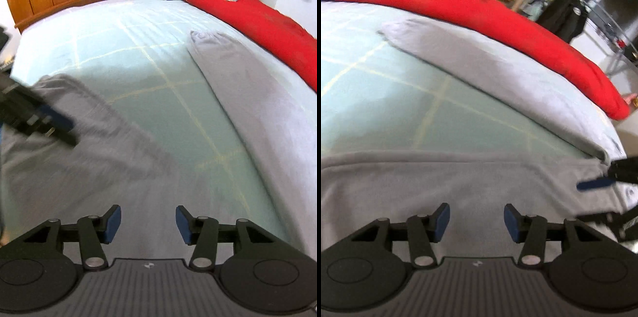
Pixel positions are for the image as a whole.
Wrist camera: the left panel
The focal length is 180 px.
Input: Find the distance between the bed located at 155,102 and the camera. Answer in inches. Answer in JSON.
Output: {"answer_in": 11.0}
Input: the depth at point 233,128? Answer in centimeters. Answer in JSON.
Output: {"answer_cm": 26.0}
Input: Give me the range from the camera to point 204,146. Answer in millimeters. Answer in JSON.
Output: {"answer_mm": 241}
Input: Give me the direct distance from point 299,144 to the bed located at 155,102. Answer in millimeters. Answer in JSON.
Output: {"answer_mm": 263}
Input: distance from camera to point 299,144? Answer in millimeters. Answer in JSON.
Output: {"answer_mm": 246}
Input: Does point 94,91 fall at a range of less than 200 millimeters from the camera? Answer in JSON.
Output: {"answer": false}
